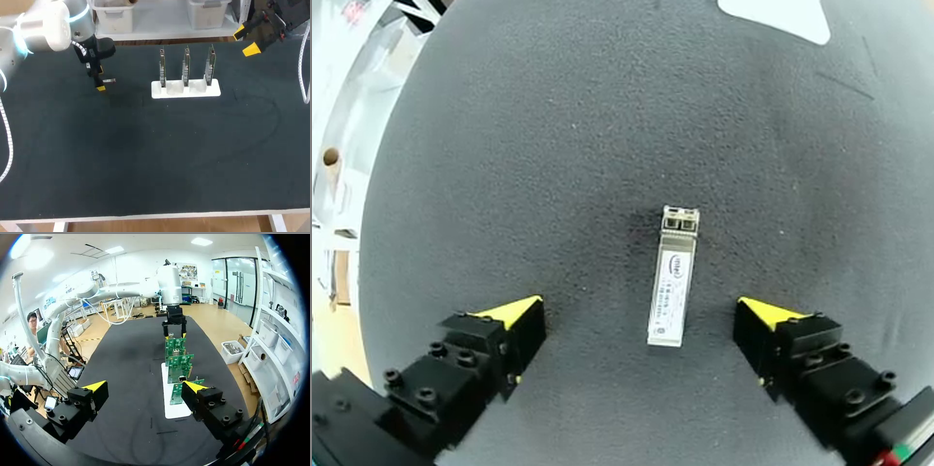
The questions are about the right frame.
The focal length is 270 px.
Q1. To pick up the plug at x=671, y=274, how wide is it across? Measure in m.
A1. 0.014 m or so.

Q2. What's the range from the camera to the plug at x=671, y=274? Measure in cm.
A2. That's 10.0 cm.

